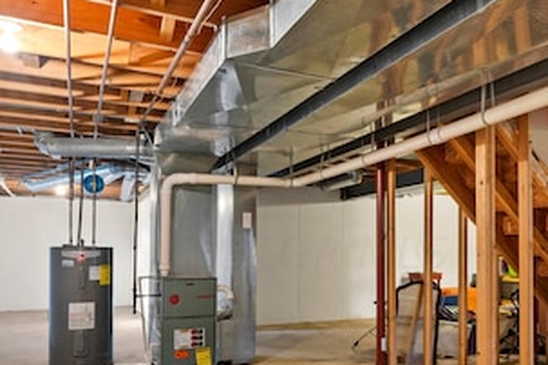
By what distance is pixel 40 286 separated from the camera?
32.5 feet

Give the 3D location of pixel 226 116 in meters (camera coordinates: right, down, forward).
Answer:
(-0.29, -0.41, 3.53)

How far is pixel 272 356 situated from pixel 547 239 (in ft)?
9.88

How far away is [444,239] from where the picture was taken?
8.75 m

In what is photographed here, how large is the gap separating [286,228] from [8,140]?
3683 millimetres

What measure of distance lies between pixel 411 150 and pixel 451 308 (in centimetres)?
268

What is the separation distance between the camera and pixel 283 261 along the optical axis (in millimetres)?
7700

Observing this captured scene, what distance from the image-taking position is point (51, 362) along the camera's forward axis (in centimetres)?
483

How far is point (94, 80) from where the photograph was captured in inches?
151

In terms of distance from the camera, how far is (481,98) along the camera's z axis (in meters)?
2.88

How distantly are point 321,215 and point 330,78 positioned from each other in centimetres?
541

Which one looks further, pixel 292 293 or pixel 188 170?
pixel 292 293

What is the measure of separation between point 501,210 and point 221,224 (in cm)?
280

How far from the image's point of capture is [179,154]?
5300 mm

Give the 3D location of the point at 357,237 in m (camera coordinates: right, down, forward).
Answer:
(1.33, 0.88, 8.15)

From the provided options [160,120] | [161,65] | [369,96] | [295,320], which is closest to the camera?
[369,96]

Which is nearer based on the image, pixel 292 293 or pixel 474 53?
pixel 474 53

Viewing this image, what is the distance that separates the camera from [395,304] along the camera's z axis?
3.90m

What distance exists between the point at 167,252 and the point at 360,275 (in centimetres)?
393

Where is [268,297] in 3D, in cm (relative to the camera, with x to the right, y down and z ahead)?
(-6, 169, 755)

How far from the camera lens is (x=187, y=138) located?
4.32 metres

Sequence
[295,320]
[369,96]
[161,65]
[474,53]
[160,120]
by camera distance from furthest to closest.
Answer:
[295,320] > [160,120] > [161,65] > [369,96] > [474,53]
